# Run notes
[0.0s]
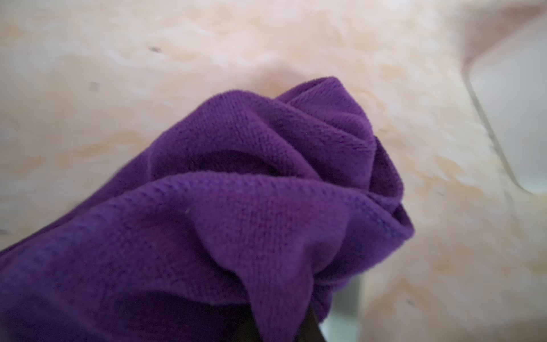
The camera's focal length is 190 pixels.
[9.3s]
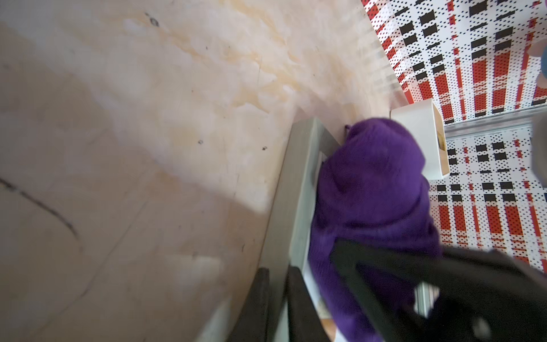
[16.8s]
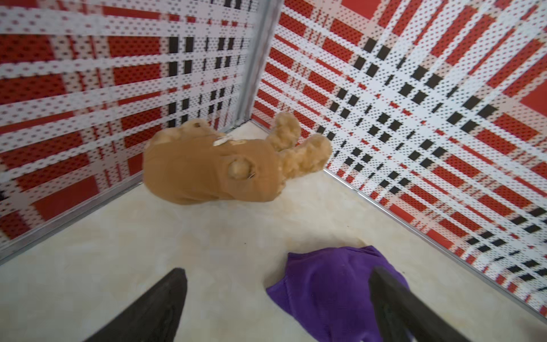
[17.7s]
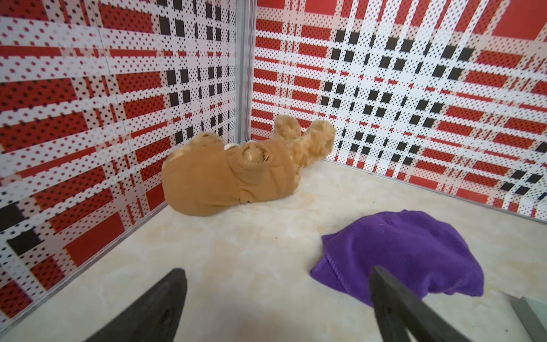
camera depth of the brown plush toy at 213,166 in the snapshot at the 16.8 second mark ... 27 centimetres
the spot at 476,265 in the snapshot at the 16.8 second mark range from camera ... 51 centimetres
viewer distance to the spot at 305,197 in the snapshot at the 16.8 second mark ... 42 centimetres
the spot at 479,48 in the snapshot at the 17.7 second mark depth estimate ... 37 centimetres
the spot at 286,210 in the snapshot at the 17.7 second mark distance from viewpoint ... 34 centimetres
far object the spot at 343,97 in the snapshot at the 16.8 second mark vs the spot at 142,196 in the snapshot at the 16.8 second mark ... the spot at 343,97 in the snapshot at the 16.8 second mark
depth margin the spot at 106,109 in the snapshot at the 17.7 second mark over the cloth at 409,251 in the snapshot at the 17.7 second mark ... 4 centimetres
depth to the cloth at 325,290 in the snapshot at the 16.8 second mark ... 25 centimetres
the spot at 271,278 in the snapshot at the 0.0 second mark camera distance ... 6 centimetres
